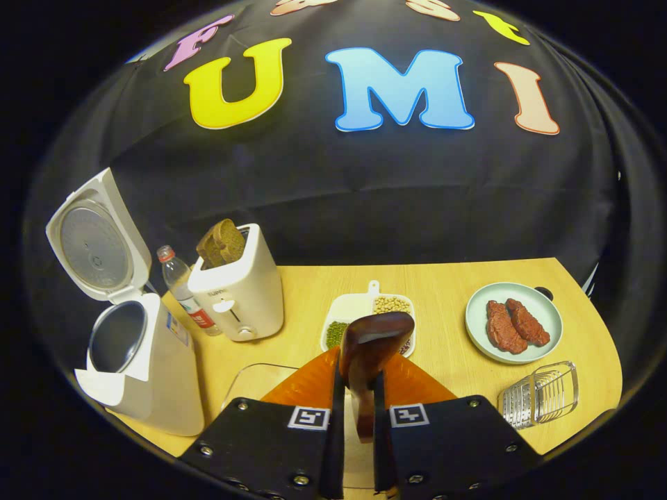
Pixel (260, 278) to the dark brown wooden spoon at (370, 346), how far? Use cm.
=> 30.5 cm
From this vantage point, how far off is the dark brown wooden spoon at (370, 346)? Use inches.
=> 3.2 in
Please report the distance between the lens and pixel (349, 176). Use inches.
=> 20.0 in
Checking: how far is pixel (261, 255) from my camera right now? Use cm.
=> 40.4 cm
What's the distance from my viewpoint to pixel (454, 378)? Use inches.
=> 9.3 in
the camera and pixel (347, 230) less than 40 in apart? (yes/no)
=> Yes
